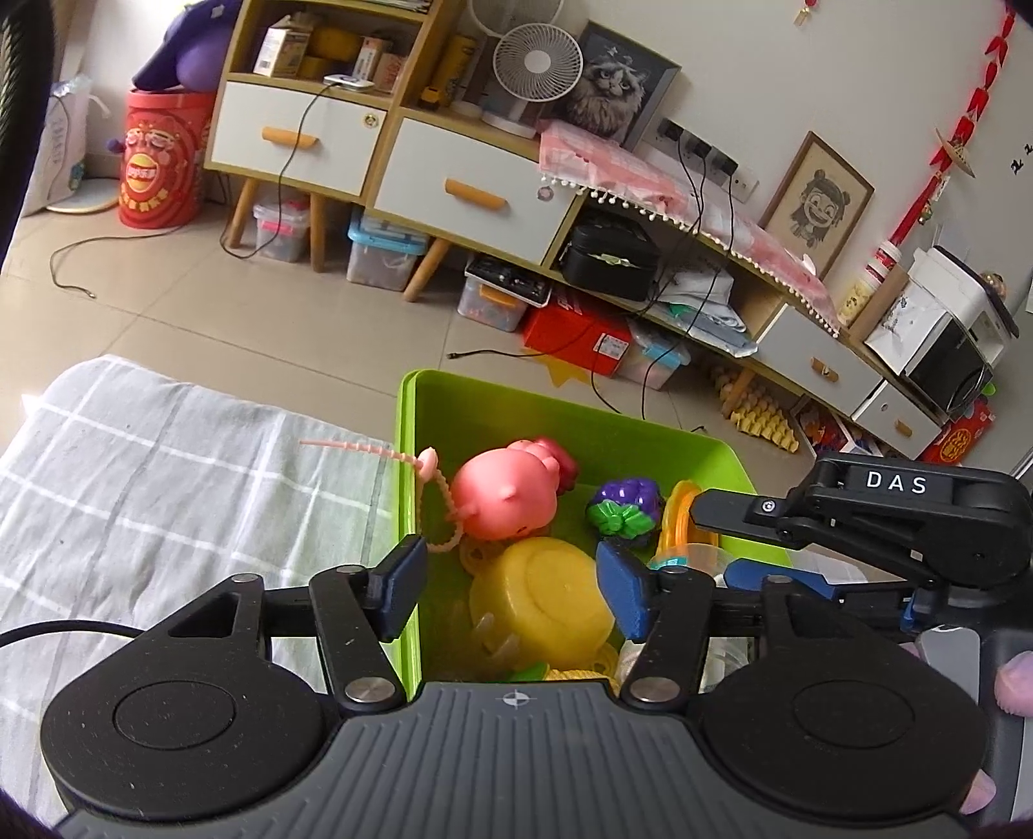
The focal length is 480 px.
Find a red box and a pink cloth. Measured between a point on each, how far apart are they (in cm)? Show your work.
Red box: at (577, 332), depth ≈ 103.5 cm
Pink cloth: at (619, 168), depth ≈ 82.7 cm
Difference in the image plane ≈ 30.5 cm
Depth difference = 103.5 − 82.7 = 20.8 cm
Total distance = √(difference in the image plane² + depth difference²) = √(30.5² + 20.8²) = 36.9 cm
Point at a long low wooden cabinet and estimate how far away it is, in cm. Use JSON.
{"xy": [401, 161], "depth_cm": 77.1}
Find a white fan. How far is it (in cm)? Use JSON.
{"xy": [537, 62], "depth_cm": 75.9}
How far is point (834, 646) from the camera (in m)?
0.061
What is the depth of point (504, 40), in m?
0.732
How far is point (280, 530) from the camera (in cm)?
22.2
